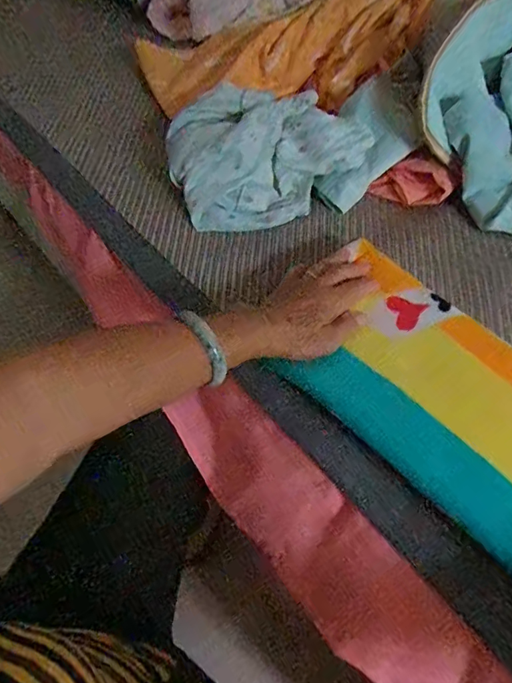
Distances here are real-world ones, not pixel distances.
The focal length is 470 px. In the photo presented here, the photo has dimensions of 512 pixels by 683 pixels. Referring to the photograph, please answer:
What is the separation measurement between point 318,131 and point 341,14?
10.18 inches

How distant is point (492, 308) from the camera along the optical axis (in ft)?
1.704

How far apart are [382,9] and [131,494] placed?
741mm

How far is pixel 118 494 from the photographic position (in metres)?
0.544

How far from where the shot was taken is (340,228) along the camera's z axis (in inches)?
23.07

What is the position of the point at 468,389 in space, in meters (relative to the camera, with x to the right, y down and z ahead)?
(0.195, 0.044, 0.431)

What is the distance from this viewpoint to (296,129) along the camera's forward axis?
0.589 m

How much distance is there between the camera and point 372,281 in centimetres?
49.7

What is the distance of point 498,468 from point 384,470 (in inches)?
3.69

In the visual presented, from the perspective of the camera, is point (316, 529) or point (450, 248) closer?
point (316, 529)

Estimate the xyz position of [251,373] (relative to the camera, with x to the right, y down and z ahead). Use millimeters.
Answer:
(-5, 31, 461)

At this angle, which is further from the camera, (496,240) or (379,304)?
(496,240)

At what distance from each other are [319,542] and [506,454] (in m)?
0.182

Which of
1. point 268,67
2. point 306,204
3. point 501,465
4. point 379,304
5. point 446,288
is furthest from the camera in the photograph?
point 268,67

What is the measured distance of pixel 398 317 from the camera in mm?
472

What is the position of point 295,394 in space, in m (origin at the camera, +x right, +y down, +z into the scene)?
(0.038, 0.051, 0.455)

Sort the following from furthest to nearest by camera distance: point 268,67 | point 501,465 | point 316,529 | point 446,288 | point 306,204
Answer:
point 268,67, point 306,204, point 446,288, point 316,529, point 501,465

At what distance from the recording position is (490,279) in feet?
1.779

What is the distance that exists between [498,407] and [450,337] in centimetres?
8.0

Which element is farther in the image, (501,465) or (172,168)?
(172,168)

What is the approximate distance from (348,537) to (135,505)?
26.3 centimetres

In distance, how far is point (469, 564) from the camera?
1.280ft

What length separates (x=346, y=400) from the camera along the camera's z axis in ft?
1.454
